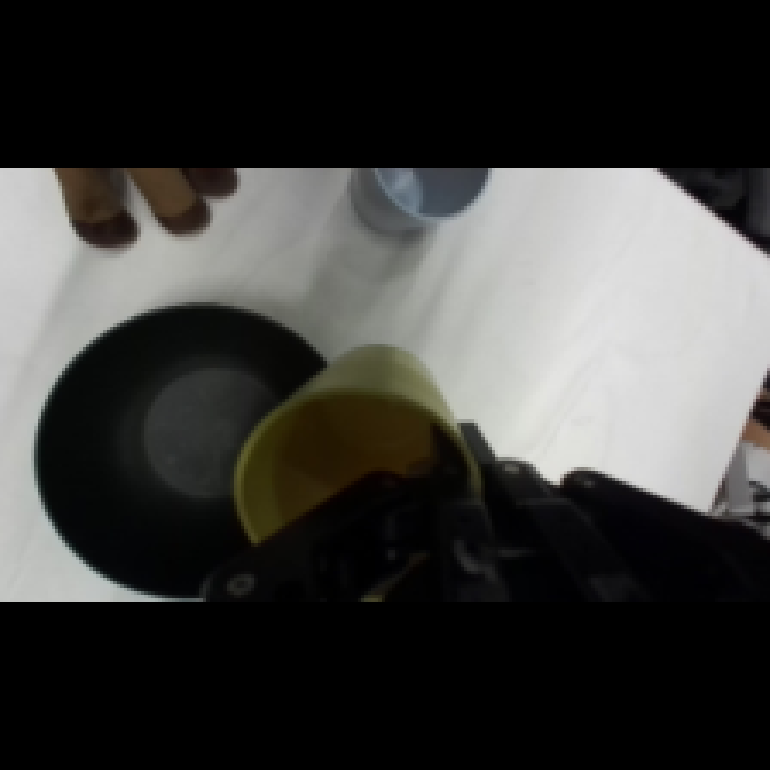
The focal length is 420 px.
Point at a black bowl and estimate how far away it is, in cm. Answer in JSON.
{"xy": [84, 452], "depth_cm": 24.7}
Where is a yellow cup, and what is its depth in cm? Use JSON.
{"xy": [352, 445], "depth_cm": 20.0}
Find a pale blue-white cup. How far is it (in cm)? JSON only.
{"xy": [417, 194], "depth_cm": 32.1}
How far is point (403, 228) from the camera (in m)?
0.298
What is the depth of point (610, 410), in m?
0.411
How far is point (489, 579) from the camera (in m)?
0.073
